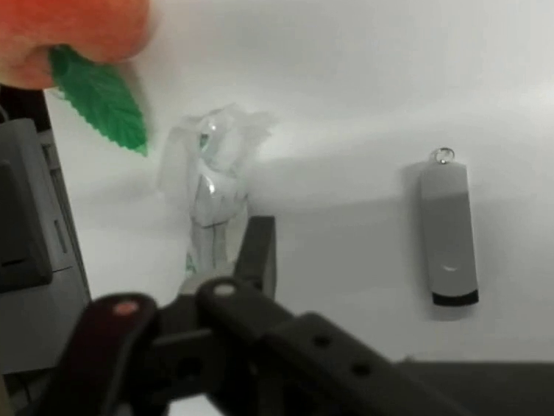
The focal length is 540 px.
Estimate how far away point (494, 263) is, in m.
0.206
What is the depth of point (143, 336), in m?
0.098
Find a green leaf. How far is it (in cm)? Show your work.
Location: (91, 83)
Opposite edges: (82, 116), (123, 80)
Apparent size = √((123 − 82)² + (116 − 80)²) = 55 px
Actual size ≈ 2.0 cm
Depth = focal length × actual size / apparent size = 540 × 2.0 / 55 = 19.6 cm
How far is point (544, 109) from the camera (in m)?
0.192
